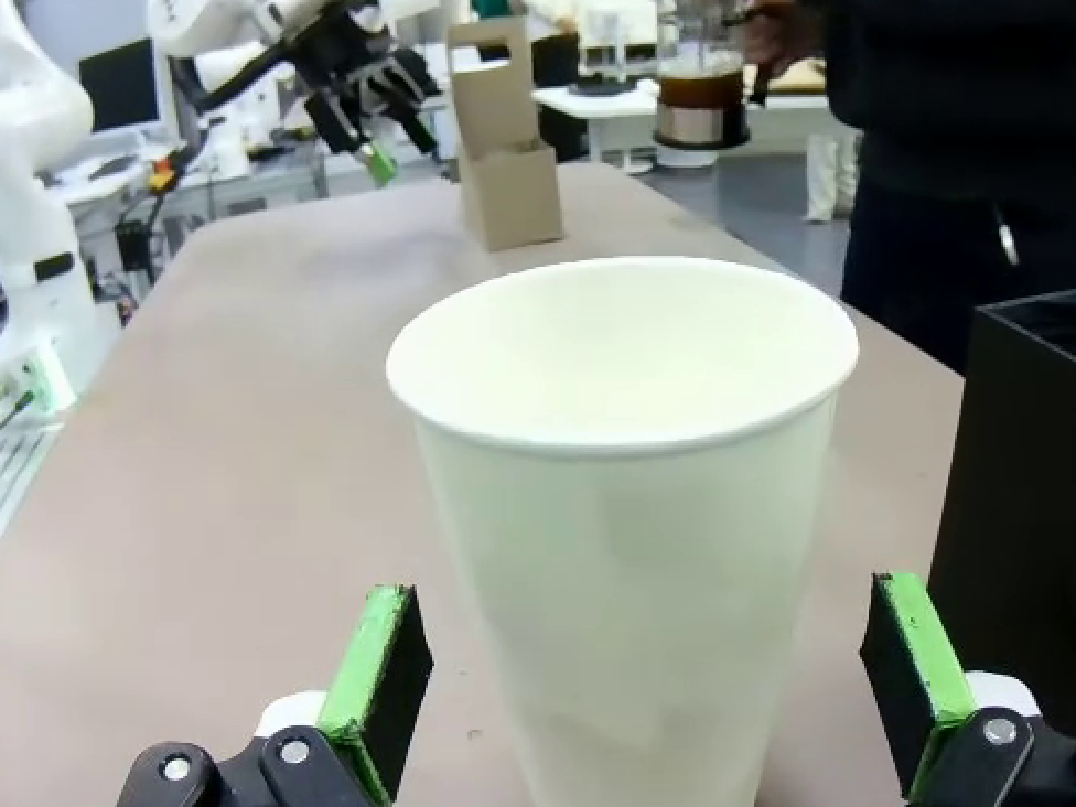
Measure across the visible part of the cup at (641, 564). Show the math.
Actual span ≈ 7.3 cm
Edge pixels: (438, 519), (802, 601)
Apparent span = √((802 - 438)² + (601 - 519)²) = 373 px
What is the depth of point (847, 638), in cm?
29.4
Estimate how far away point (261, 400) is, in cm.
50.8
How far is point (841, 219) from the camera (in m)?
4.380
